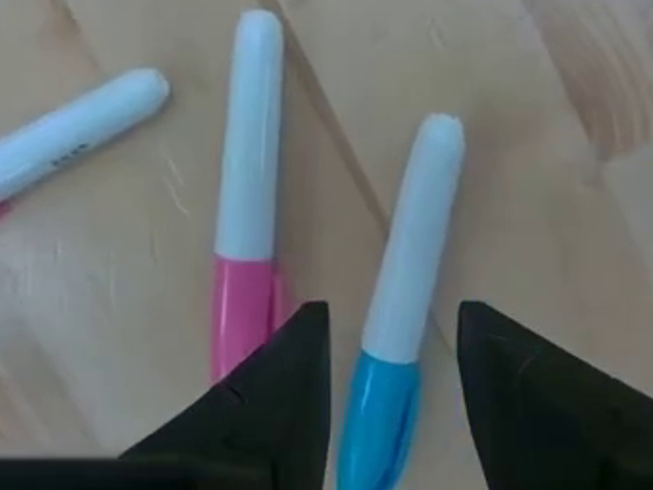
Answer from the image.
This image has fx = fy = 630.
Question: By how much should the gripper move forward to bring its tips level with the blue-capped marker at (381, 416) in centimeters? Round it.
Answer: 1

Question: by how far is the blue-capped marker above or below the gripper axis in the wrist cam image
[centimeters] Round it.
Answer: down by 3

